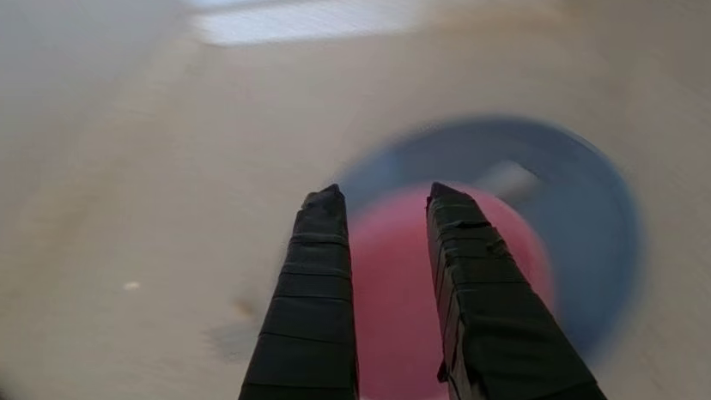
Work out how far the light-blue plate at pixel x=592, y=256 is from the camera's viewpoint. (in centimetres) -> I'd say 29.0 cm.
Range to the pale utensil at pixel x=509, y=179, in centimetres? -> Its depth is about 34.6 cm.
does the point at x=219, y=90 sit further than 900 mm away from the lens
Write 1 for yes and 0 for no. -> 0
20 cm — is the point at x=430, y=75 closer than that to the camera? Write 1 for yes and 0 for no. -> 0
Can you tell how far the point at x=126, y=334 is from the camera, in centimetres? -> Around 42.7 cm.
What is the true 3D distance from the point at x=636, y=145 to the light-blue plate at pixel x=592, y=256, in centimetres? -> My estimate is 8.0 cm.
